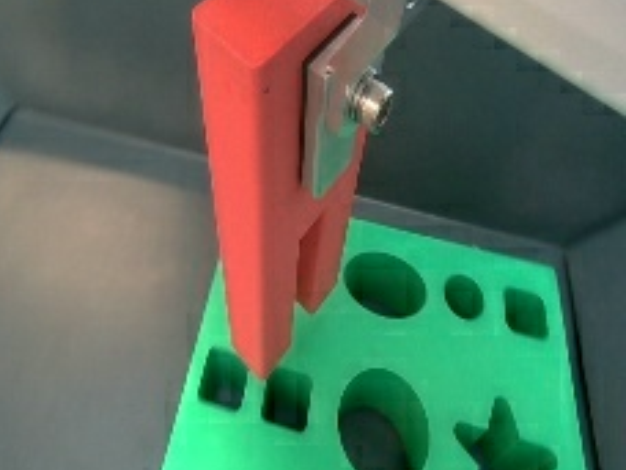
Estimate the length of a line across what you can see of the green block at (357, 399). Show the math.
Actual span ≈ 23.8 cm
Opposite edges: (182, 399), (575, 399)
Span in the image = 575 - 182 = 393 px
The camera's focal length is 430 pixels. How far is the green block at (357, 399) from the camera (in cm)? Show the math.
Depth = focal length * actual span / span in the image = 430 * 23.8 / 393 = 26.0 cm
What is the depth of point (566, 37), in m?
0.06
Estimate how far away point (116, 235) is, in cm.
37.4
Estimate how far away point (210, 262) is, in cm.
36.2
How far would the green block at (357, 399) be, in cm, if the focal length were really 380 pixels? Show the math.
Depth = focal length * actual span / span in the image = 380 * 23.8 / 393 = 23.0 cm
